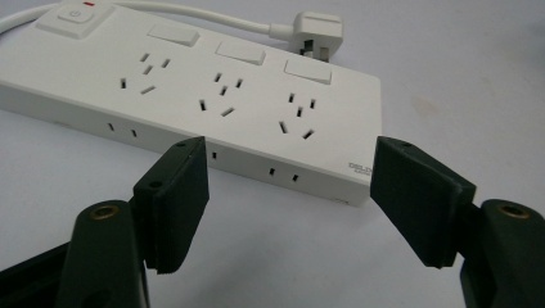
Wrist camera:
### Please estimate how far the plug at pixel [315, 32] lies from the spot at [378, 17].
approximately 12.6 cm

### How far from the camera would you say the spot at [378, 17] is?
approximately 27.7 cm

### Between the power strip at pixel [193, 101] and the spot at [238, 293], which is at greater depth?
the power strip at pixel [193, 101]

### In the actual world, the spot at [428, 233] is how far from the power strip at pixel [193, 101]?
approximately 12.1 cm

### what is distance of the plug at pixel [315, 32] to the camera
approximately 19.2 cm

